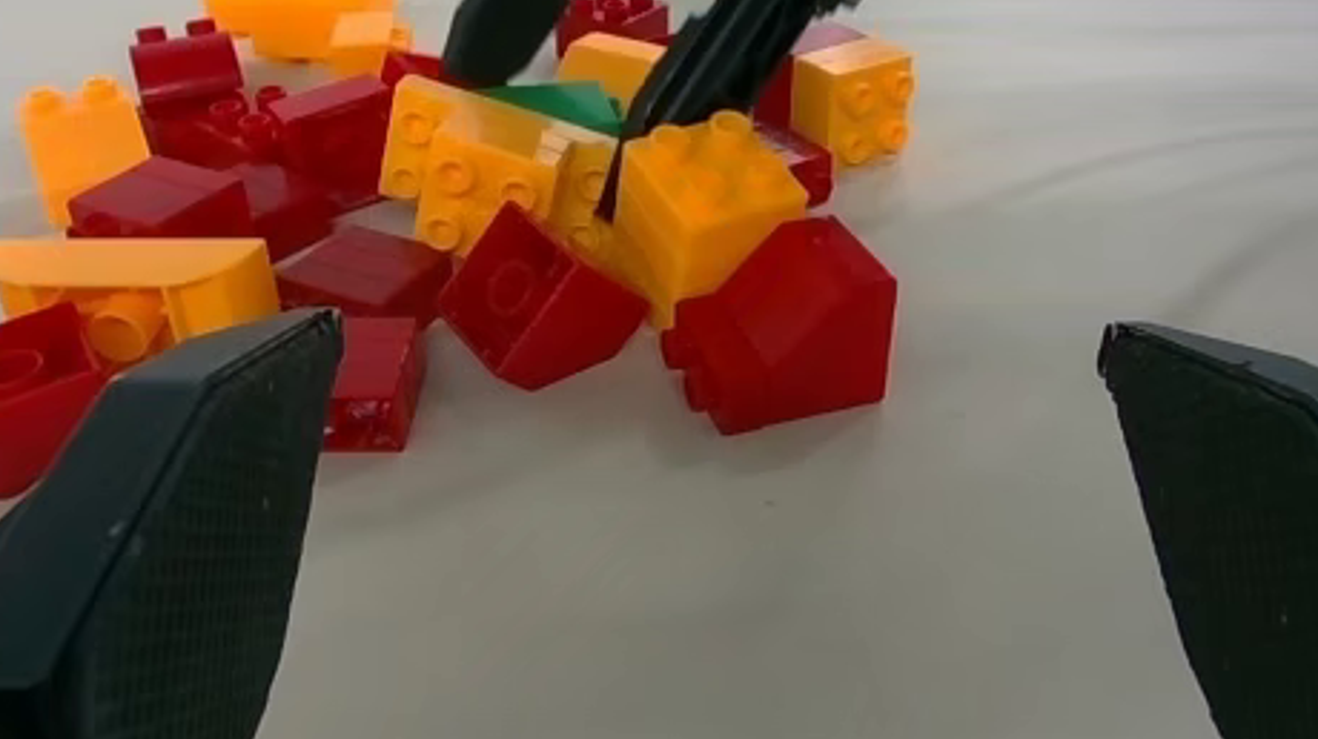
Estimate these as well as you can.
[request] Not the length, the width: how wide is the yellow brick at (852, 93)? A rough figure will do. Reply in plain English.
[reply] Approximately 3 cm.
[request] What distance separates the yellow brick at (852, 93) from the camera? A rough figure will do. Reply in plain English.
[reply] That's 33 cm.
